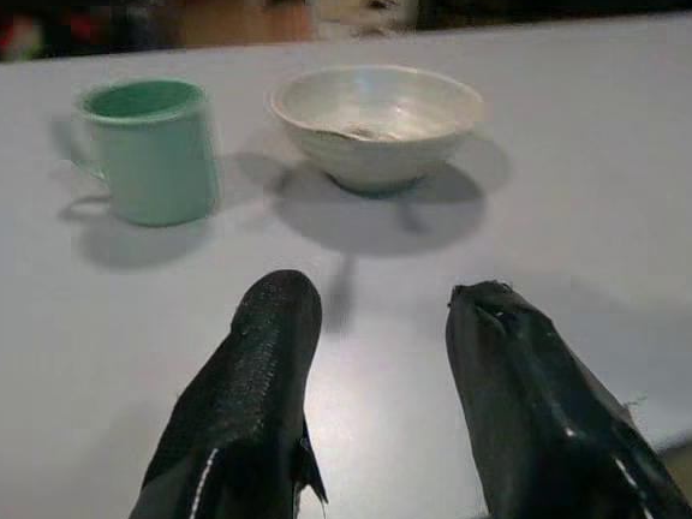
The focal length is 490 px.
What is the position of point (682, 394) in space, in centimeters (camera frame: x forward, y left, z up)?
(23.9, -16.7, -6.7)

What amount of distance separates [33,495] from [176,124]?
8.14 inches

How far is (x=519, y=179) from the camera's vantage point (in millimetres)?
399

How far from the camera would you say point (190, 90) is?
0.335m

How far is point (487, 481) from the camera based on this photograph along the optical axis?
2.90 inches

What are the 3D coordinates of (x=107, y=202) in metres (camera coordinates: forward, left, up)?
(0.358, 0.176, 0.042)

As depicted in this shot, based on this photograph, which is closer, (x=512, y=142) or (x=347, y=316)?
(x=347, y=316)

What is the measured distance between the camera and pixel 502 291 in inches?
3.42

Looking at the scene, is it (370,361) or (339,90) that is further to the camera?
(339,90)

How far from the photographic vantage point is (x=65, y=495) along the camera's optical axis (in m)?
0.192

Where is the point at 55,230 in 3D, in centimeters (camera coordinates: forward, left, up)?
(33.2, 19.9, 2.0)

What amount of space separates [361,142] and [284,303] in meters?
0.241

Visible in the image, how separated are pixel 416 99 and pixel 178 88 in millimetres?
195

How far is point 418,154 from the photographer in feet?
1.052

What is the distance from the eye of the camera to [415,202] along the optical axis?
369 mm

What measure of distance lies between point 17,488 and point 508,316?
0.700 feet

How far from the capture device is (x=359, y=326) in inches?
10.58

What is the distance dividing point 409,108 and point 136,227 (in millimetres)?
243

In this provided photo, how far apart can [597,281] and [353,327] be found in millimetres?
158

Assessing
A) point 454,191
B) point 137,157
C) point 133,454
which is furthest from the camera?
point 454,191

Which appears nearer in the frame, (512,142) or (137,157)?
(137,157)

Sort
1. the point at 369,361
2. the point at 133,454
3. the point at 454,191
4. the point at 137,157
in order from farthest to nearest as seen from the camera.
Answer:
the point at 454,191 > the point at 137,157 > the point at 369,361 > the point at 133,454

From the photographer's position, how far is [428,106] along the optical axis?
0.412 meters
